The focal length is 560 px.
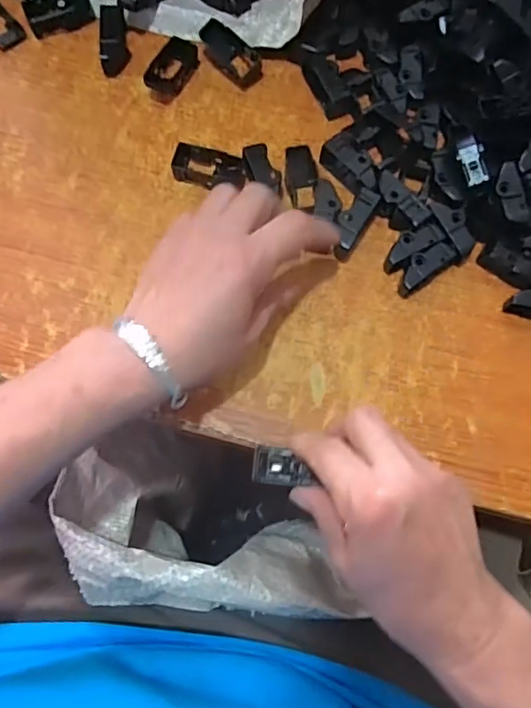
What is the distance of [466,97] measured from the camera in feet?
1.371

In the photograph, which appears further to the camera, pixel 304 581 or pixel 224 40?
pixel 224 40

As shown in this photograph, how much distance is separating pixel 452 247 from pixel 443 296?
0.034 meters

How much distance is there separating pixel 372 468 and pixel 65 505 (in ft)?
0.789

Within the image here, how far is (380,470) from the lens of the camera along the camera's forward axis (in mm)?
291

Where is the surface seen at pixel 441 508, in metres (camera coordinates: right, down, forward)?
(0.089, 0.078, 0.285)

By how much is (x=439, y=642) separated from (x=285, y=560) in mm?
146

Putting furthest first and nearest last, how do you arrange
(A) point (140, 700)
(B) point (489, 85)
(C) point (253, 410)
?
(B) point (489, 85), (C) point (253, 410), (A) point (140, 700)

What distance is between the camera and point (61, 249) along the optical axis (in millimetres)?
393

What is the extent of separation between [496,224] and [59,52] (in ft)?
1.179

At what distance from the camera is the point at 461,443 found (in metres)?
0.371

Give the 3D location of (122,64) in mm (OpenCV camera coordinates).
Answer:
(-111, -225, 437)

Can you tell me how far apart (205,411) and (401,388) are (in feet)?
0.433

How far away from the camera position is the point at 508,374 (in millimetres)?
383

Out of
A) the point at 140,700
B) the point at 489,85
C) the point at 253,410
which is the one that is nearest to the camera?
the point at 140,700

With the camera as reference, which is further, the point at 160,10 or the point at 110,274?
the point at 160,10

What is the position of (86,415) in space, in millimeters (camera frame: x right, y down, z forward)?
(-90, 31, 283)

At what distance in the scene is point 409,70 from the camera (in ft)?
1.408

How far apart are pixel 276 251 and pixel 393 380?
12.9cm

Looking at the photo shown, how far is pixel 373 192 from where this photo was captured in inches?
15.55

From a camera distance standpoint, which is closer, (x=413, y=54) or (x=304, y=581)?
(x=304, y=581)

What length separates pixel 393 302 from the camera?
0.397 m

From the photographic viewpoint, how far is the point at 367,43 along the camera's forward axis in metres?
0.437
